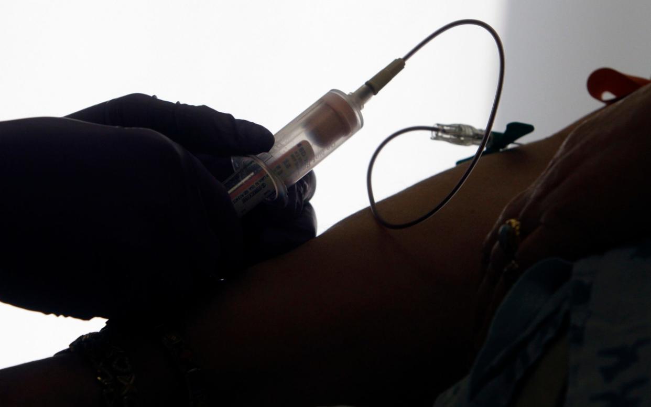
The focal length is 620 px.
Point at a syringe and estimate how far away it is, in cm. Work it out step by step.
Location: (303, 144)
Edge pixels: (233, 201), (403, 61)
Apparent span = sqrt((403 - 233)^2 + (201 - 61)^2) = 220 px
Physical span: about 11.7 cm
Depth = focal length * physical span / apparent span = 620 * 11.7 / 220 = 33.0 cm
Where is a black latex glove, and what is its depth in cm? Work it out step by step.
Location: (215, 158)
Edge pixels: (126, 96), (315, 234)
Apparent span = sqrt((315 - 126)^2 + (234 - 96)^2) = 234 px
Physical span: about 12.6 cm
Depth = focal length * physical span / apparent span = 620 * 12.6 / 234 = 33.4 cm
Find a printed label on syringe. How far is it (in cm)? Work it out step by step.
Location: (264, 181)
Edge pixels: (233, 204), (311, 148)
Apparent span = sqrt((311 - 233)^2 + (204 - 148)^2) = 96 px
Physical span: about 5.0 cm
Depth = focal length * physical span / apparent span = 620 * 5.0 / 96 = 32.3 cm
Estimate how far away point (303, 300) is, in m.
0.318
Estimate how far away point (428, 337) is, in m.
0.313
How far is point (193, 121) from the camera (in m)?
0.326
